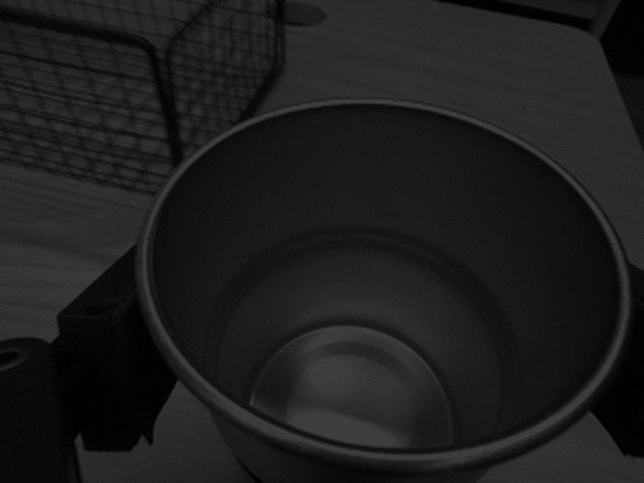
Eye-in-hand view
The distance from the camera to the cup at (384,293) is 0.12 metres.
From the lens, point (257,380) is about 0.12 metres away.
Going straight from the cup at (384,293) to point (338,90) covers 0.20 metres.
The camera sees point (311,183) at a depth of 0.10 metres.
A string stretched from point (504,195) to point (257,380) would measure 0.08 metres.
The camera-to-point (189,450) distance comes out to 0.14 metres.
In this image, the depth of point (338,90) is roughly 0.29 metres.
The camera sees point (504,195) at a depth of 0.09 metres.
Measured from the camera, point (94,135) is 0.24 metres away.
